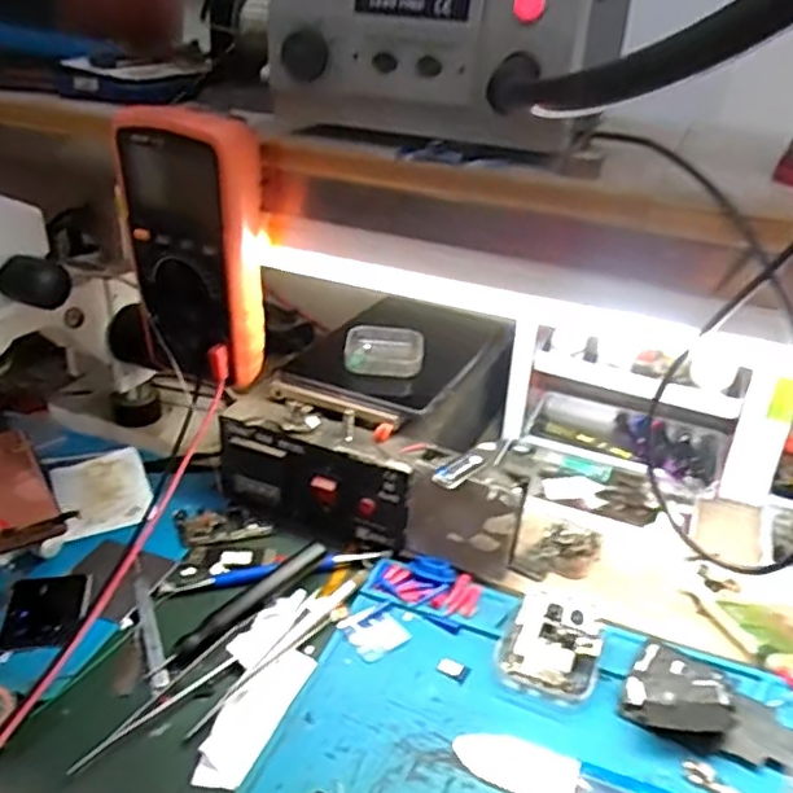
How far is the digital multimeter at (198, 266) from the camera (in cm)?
49.5
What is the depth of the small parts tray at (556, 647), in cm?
48.9
